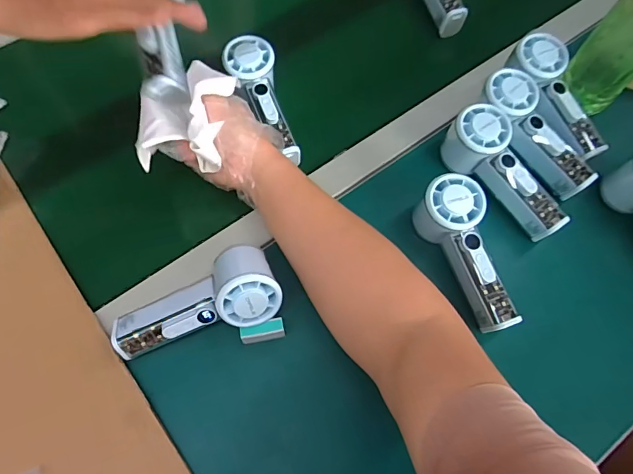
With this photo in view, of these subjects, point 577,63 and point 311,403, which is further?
point 577,63

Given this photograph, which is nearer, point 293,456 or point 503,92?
point 293,456

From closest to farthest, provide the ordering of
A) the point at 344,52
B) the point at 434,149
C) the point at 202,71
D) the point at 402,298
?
the point at 402,298 → the point at 202,71 → the point at 434,149 → the point at 344,52

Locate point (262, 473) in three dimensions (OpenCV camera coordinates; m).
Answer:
(-0.049, 0.216, 0.368)

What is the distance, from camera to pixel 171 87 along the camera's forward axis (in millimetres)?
399

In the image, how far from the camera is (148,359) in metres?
0.39

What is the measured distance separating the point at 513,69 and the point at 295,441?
1.466 feet

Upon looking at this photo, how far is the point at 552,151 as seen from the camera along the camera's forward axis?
1.483ft

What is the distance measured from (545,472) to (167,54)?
1.463 ft

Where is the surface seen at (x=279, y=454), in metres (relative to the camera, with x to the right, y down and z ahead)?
(-0.034, 0.201, 0.375)

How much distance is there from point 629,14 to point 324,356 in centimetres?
43.1

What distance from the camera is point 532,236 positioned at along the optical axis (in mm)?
444

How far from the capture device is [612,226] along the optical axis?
0.47 m

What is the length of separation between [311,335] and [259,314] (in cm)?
6.0

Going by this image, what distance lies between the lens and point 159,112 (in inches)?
15.70

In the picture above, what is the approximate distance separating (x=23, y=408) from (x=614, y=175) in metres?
0.62

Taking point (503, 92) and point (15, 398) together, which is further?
point (503, 92)

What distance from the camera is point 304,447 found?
0.38 metres

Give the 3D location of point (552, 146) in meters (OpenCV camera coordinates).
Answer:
(0.245, -0.092, 0.450)

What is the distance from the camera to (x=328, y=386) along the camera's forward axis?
38.8cm

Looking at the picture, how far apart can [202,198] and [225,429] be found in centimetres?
26.4

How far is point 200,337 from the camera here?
400 millimetres

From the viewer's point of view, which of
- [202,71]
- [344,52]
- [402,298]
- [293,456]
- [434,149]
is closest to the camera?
[402,298]
